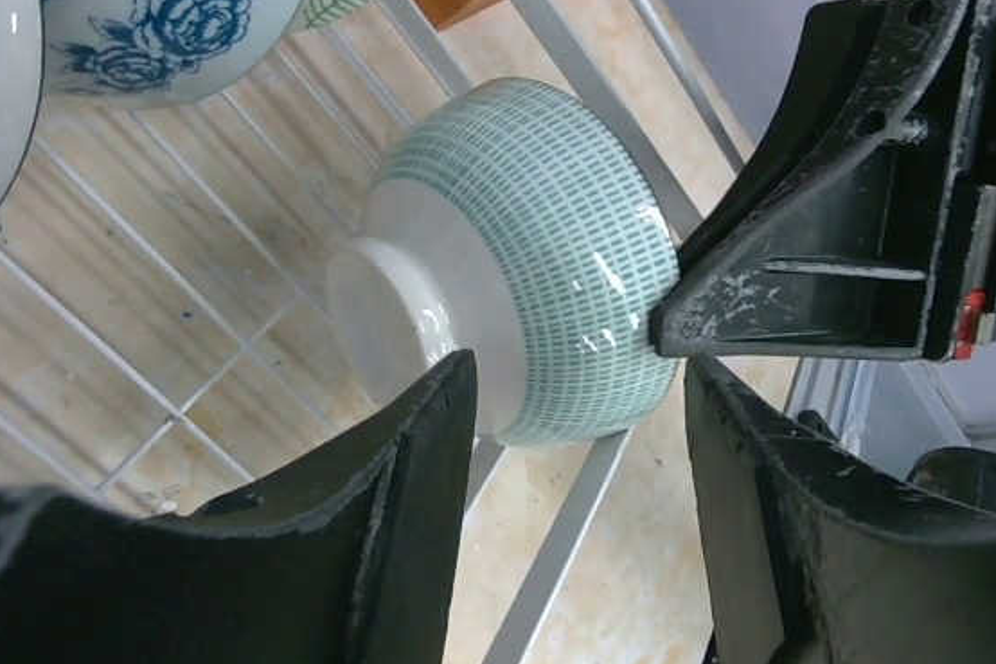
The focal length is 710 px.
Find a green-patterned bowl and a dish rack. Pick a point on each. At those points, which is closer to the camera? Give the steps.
Green-patterned bowl: pixel (515, 243), depth ≈ 16.4 cm
Dish rack: pixel (169, 234), depth ≈ 24.2 cm
Depths: 16.4 < 24.2
Closer: green-patterned bowl
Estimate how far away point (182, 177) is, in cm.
24.9
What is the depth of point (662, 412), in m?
0.404
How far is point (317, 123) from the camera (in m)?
0.293
